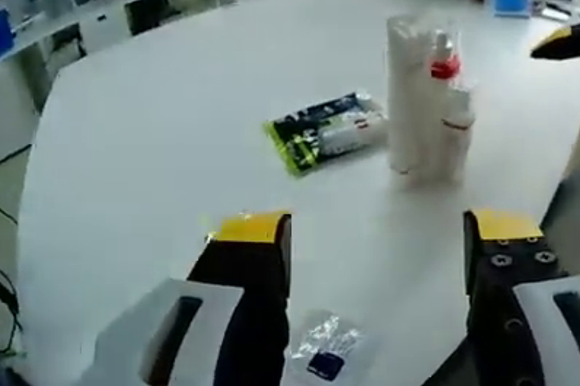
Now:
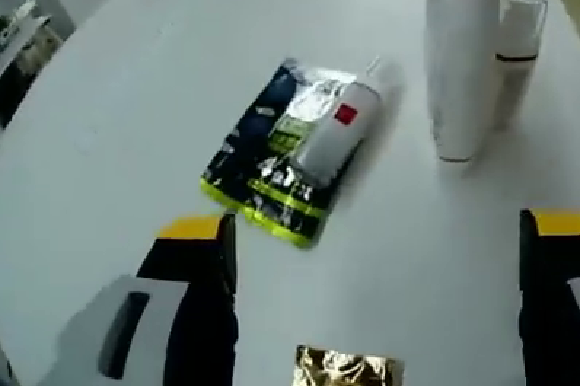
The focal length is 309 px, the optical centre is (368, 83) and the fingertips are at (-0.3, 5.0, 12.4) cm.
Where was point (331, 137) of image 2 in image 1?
[348, 133]
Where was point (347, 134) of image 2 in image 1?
[358, 136]
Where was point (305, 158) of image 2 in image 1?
[327, 135]
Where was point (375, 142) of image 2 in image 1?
[370, 149]
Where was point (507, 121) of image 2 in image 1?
[448, 164]
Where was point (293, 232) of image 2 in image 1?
[297, 167]
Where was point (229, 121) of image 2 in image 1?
[304, 103]
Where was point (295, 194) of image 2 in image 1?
[310, 149]
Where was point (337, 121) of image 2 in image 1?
[355, 125]
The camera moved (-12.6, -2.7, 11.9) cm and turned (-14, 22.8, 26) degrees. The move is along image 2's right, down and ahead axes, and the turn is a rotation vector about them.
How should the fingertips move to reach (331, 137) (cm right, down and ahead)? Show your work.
Same point in image 1: (348, 133)
Lens distortion: small
Corrected for the turn = (348, 133) rotated by (14, -22.8, -26) degrees = (229, 93)
Parallax in x = 229 - 331 = -102 px
Pixels from centre = 229 - 368 = -139 px
Depth = (focal length * move right - pixels from centre * move ahead) / parallax = (309 * (-12.6) - (-139) * 11.9) / (-102) = (-3893.4 - (-1654.1)) / (-102) = -2239.3 / (-102) = 22.0 cm
Right of the camera: about -2.7 cm
Down from the camera: about 4.0 cm
Offset = (right, down, depth) - fingertips = (-2.7, 4.0, 22.0) - (-0.3, 5.0, 12.4) = (-2.4, -1.0, 9.6) cm
Between the fingers? no
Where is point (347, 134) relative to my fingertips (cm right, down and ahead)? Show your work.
Same point in image 1: (358, 136)
Lens distortion: small
Corrected for the turn = (358, 136) rotated by (14, -22.8, -26) degrees = (241, 91)
Parallax in x = 241 - 347 = -106 px
Pixels from centre = 241 - 368 = -127 px
Depth = (focal length * move right - pixels from centre * move ahead) / parallax = (309 * (-12.6) - (-127) * 11.9) / (-106) = (-3893.4 - (-1511.3)) / (-106) = -2382.1 / (-106) = 22.5 cm
Right of the camera = (x - centre x) * depth / focal length = (347 - 368) * 22.5 / 309 = -1.5 cm
Down from the camera = (y - centre y) * depth / focal length = (134 - 83) * 22.5 / 309 = 3.7 cm
Offset = (right, down, depth) - fingertips = (-1.5, 3.7, 22.5) - (-0.3, 5.0, 12.4) = (-1.2, -1.3, 10.1) cm
Between the fingers? no
